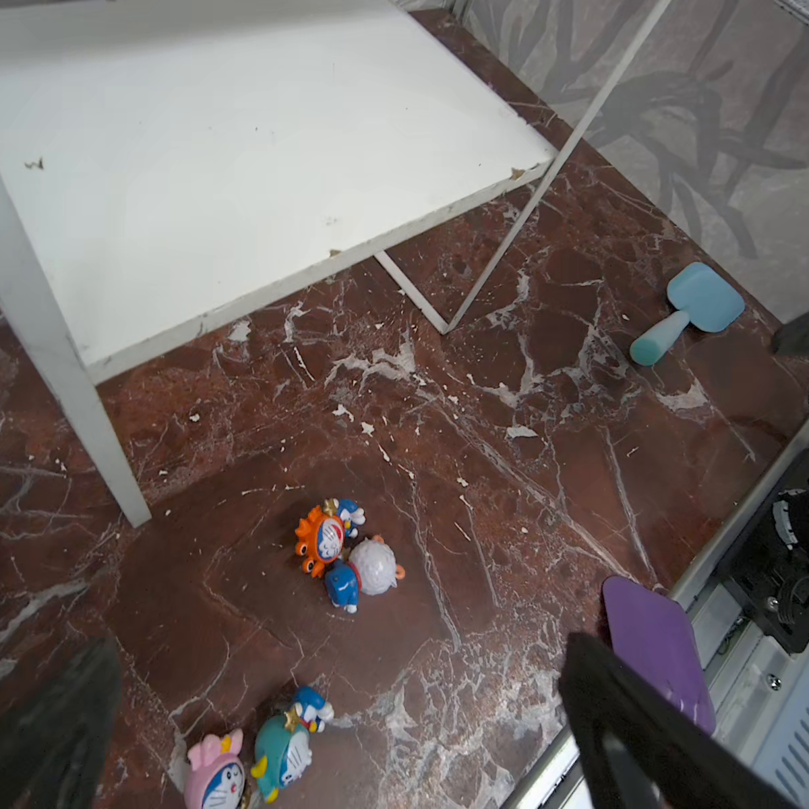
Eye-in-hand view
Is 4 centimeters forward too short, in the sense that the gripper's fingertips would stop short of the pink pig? Yes.
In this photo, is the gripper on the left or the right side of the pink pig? Right.
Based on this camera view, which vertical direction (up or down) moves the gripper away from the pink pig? Up.
